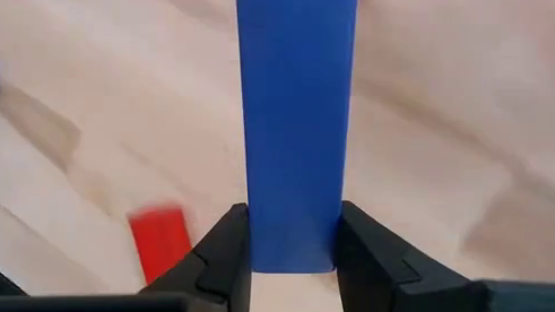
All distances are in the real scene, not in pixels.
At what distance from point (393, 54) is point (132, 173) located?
0.463 feet

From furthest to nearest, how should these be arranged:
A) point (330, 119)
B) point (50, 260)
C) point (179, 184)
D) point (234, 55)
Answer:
point (50, 260) > point (179, 184) > point (234, 55) > point (330, 119)

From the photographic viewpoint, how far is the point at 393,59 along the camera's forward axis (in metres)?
0.147

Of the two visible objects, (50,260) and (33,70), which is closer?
(33,70)

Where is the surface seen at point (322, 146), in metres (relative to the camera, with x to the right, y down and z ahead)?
(0.010, -0.002, 0.084)

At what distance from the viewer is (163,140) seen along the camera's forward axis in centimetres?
18.4

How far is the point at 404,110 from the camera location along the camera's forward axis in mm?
149

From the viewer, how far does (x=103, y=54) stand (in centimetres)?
18.5

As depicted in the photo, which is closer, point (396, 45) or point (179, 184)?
point (396, 45)

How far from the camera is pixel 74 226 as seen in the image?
214 millimetres

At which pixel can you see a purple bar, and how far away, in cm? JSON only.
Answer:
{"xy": [295, 121], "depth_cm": 8.2}

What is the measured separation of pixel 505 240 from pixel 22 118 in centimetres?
25.7

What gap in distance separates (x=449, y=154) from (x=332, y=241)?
80 mm

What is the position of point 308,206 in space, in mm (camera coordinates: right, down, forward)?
(7, 12, 90)

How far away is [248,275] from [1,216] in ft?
0.754

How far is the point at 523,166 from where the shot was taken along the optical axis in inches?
5.57

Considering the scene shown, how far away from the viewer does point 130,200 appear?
197mm

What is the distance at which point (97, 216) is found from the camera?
0.678ft
